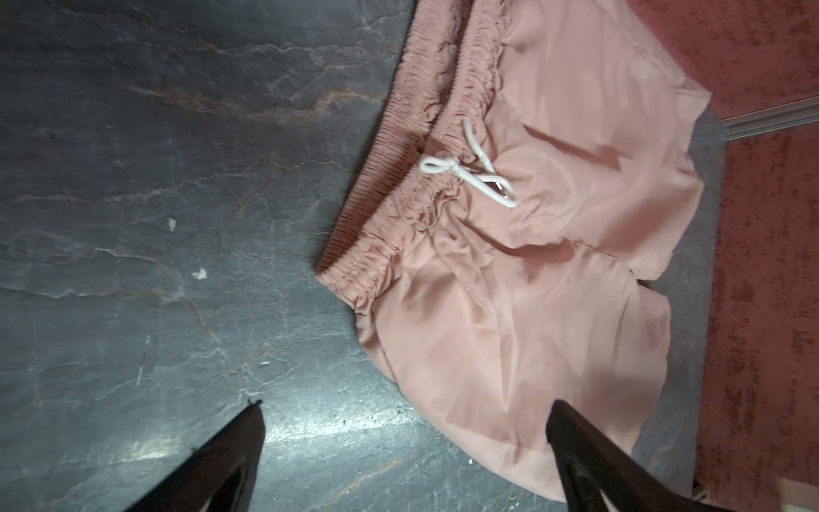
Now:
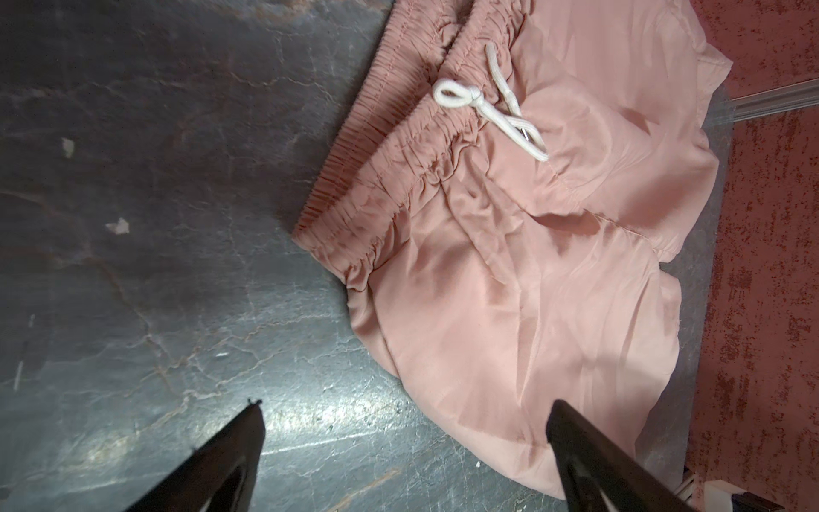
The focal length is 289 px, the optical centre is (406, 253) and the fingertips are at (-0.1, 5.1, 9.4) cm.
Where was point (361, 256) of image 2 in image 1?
[365, 289]
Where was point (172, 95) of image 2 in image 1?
[235, 182]
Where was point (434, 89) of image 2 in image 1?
[419, 162]
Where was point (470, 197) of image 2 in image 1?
[451, 239]
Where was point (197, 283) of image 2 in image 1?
[249, 311]
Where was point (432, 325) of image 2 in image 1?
[421, 341]
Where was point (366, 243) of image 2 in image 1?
[369, 279]
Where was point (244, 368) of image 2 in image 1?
[280, 373]
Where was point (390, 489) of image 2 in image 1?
[393, 476]
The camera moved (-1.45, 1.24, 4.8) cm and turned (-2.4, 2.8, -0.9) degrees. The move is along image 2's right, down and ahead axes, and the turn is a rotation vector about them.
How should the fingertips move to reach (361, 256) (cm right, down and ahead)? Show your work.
Same point in image 1: (365, 289)
Lens distortion: small, but non-square pixels can throw off triangulation
Estimated depth: about 14.6 cm
Right of the camera = (x - centre x) * depth / focal length = (361 - 406) * 14.6 / 289 = -2.3 cm
Down from the camera = (y - centre y) * depth / focal length = (256 - 253) * 14.6 / 289 = 0.2 cm
From the fingertips = (right, down, depth) - fingertips = (-2.3, 0.2, 14.6) - (-0.1, 5.1, 9.4) = (-2.2, -4.9, 5.2) cm
Between the fingers? no
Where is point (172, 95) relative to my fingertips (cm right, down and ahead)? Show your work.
Same point in image 1: (235, 182)
Lens distortion: small
Corrected for the turn = (235, 182) rotated by (2.4, -2.8, 0.9) degrees = (214, 164)
Parallax in y = 164 - 95 = 69 px
Pixels from centre = 164 - 253 = -89 px
Depth = (focal length * move down - pixels from centre * move ahead) / parallax = (289 * 1.24 - (-89) * 4.8) / 69 = (358.36 - (-427.2)) / 69 = 785.56 / 69 = 11.4 cm
Right of the camera: about -9.3 cm
Down from the camera: about -5.9 cm
From the fingertips = (right, down, depth) - fingertips = (-9.3, -5.9, 11.4) - (-0.1, 5.1, 9.4) = (-9.2, -11.0, 2.0) cm
Between the fingers? no
